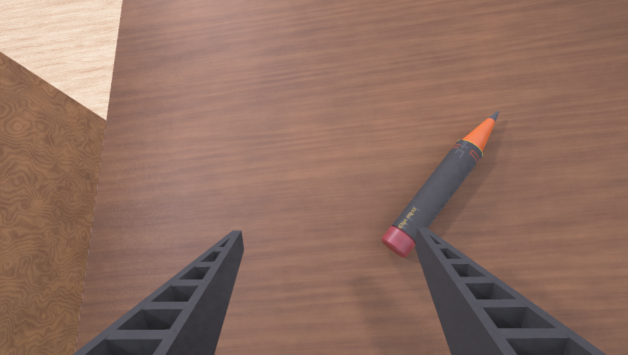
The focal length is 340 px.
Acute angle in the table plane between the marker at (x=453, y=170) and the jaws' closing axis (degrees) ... 49
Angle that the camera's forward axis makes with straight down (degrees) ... 19
